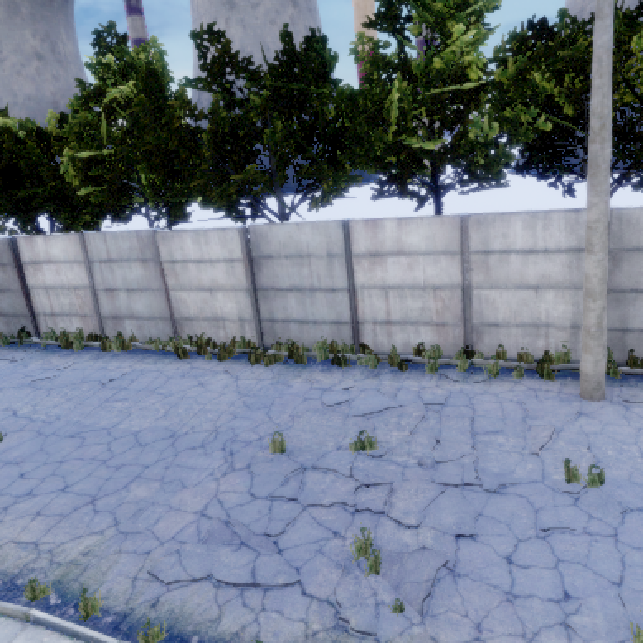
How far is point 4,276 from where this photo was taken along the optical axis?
1900 centimetres

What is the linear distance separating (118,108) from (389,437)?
49.8ft

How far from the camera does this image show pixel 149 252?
53.8 ft

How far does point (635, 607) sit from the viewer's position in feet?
20.5

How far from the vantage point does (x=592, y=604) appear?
6334 mm

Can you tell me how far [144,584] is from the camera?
24.8 feet

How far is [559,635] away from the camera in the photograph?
19.9ft

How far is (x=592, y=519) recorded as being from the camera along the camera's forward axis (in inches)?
303

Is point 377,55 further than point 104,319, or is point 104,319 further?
point 104,319

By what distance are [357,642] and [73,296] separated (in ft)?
50.8

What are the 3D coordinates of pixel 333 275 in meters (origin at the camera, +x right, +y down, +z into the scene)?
(0.33, -1.29, 14.32)

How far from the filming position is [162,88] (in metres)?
14.4

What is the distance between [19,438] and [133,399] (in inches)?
99.6

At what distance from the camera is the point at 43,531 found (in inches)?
350

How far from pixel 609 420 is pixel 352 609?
6.42 meters

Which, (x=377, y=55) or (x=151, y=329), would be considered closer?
(x=377, y=55)

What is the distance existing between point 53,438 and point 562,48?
639 inches

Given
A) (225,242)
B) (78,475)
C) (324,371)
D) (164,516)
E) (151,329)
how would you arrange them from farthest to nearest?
1. (151,329)
2. (225,242)
3. (324,371)
4. (78,475)
5. (164,516)

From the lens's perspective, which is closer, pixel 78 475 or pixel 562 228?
pixel 78 475

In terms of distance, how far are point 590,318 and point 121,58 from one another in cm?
1750

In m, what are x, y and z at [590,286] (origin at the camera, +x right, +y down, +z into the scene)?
(5.31, -0.71, 10.23)

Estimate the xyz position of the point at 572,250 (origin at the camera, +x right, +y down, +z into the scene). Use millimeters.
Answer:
(5766, -1653, 11870)

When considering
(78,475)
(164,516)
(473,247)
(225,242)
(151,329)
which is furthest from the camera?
(151,329)
